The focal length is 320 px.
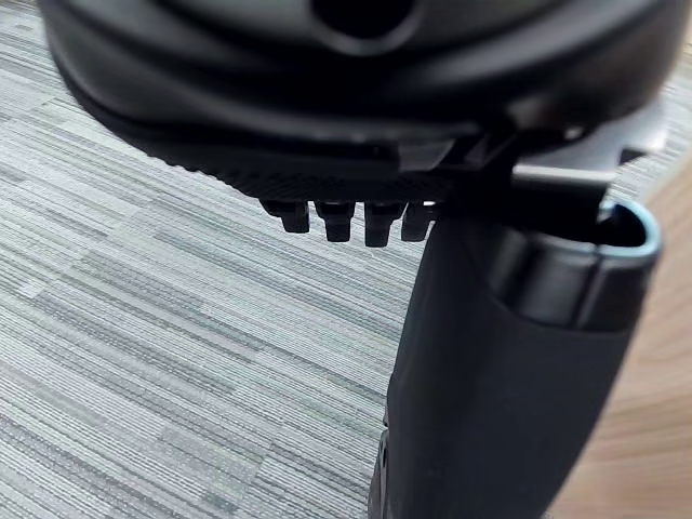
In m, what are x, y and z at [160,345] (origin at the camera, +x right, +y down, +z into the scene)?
(-0.322, 0.113, 0.519)

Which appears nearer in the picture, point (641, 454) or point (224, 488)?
point (641, 454)

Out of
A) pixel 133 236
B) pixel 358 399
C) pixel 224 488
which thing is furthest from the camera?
pixel 133 236

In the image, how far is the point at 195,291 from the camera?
0.583 m

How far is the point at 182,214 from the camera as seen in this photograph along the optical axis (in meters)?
0.682

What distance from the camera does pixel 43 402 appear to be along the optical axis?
0.447 meters

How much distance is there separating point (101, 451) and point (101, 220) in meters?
0.443

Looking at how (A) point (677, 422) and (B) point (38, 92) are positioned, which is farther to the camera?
(B) point (38, 92)

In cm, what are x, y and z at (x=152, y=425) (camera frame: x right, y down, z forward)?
(-29.3, 21.3, 45.4)

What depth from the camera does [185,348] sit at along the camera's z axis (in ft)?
1.713

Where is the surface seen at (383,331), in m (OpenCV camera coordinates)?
(0.044, 0.104, 0.597)

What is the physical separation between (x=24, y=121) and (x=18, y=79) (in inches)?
8.78

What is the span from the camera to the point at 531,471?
2.06 inches

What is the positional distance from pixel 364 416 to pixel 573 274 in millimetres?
513

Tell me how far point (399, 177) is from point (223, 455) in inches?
20.08

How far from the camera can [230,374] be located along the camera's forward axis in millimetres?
510

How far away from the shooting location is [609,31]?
0.118ft

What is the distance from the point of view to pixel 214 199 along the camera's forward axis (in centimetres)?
72.1

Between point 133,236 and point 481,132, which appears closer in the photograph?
point 481,132

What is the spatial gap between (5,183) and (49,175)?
0.266ft

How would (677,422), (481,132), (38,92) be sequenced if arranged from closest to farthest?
(481,132)
(677,422)
(38,92)

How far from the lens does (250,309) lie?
0.579 m

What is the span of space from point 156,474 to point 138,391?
4.70 inches
